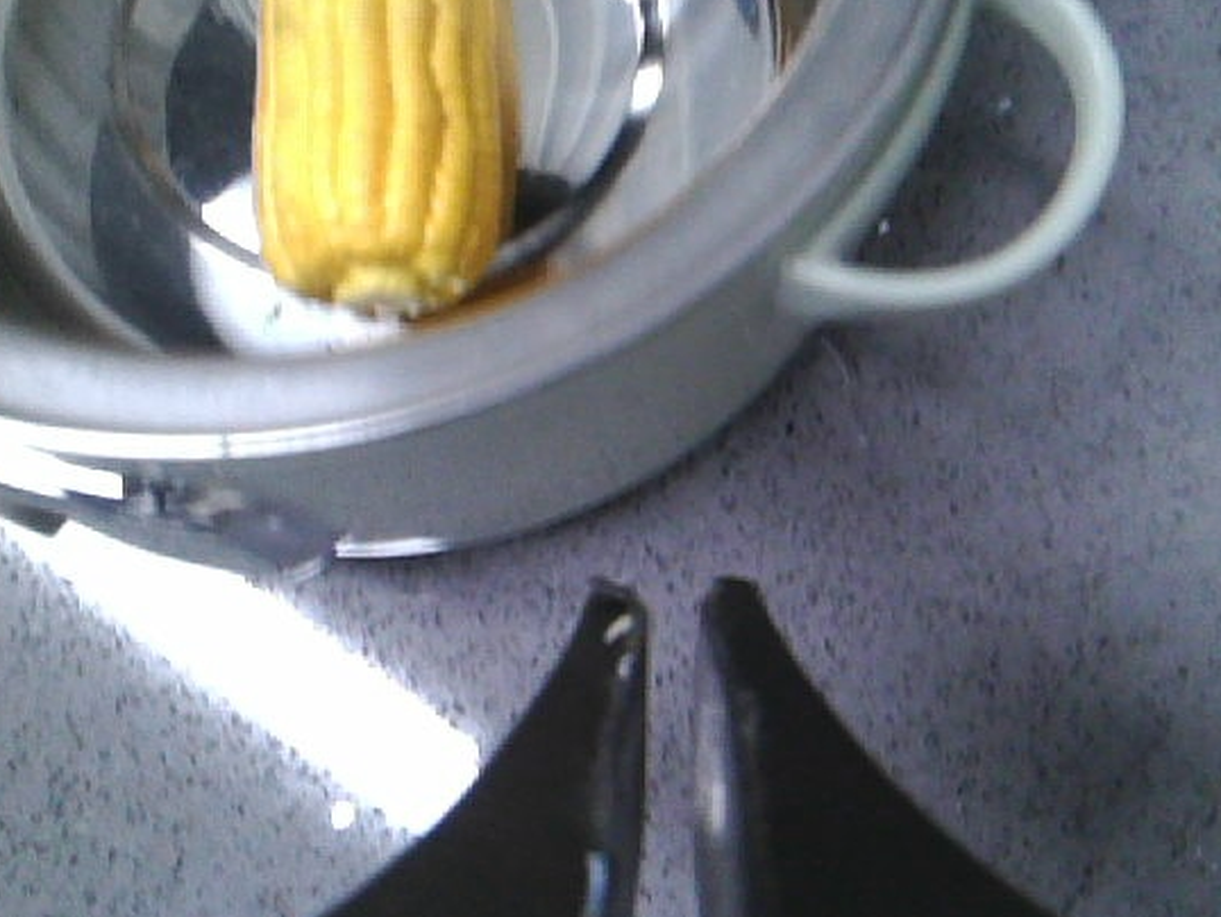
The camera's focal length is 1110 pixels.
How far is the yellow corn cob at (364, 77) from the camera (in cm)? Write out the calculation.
Real size ≈ 4.9 cm
Opposite edges: (259, 77), (514, 77)
Size in pixels = 514 − 259 = 255 px
Distance = focal length × real size / size in pixels = 1110 × 4.9 / 255 = 21.3 cm
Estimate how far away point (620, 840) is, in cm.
10.2
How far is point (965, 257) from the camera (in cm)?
30.6
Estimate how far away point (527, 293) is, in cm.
16.3
